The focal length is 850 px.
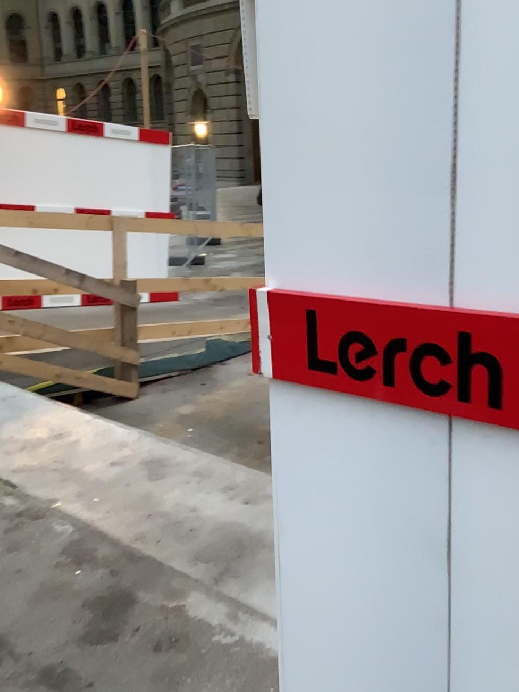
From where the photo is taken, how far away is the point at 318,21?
118 centimetres

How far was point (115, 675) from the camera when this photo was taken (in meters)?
2.20

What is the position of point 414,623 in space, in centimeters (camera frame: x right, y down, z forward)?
(24, 42, 128)

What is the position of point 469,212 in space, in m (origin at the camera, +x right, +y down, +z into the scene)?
(0.27, -0.17, 1.07)

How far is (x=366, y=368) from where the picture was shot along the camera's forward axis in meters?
1.23

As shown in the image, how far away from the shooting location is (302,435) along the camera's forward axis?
138cm

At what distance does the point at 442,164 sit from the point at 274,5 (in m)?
0.39

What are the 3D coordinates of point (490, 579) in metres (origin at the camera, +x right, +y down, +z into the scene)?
(0.32, 0.32, 1.17)

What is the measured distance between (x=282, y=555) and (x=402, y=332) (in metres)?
0.53

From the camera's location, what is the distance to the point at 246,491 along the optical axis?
328 centimetres

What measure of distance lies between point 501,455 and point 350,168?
451 millimetres

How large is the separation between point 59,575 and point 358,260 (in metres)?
1.90

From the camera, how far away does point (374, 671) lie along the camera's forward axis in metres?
1.36

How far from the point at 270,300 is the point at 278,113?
0.97ft

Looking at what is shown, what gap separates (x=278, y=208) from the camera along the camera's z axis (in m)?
1.33

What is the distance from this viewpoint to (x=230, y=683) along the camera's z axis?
2.14 m

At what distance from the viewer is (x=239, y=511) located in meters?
3.11
